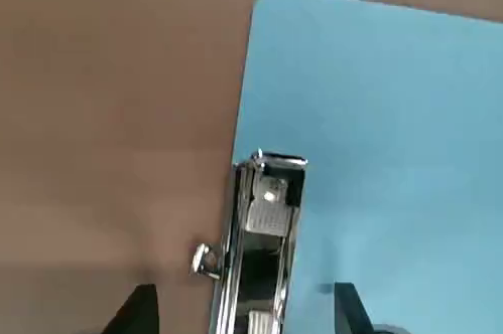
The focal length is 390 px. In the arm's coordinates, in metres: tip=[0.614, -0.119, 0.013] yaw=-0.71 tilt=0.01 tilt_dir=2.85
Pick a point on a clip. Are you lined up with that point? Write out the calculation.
Clip: pixel (260, 266)
Where the gripper would land: (249, 291)
Offset right in the image: about 0.004 m
Offset up in the image: about 0.010 m
Image right, in the arm's axes = (cos(yaw), sin(yaw)) = (cos(-0.71), sin(-0.71)) = (0.758, -0.652)
Image up, in the arm's axes = (-sin(yaw), cos(yaw)) = (0.652, 0.758)
Move = offset right * image right + offset up * image up = 0.004 * (0.758, -0.652) + 0.010 * (0.652, 0.758) = (0.010, 0.005) m
Goal = tip + move = (0.614, -0.119) + (0.010, 0.005) = (0.624, -0.114) m
Distance to move = sqrt(0.010^2 + 0.005^2) = 0.011 m
Lined up (within 0.02 m)? 0.011 < 0.02, so yes
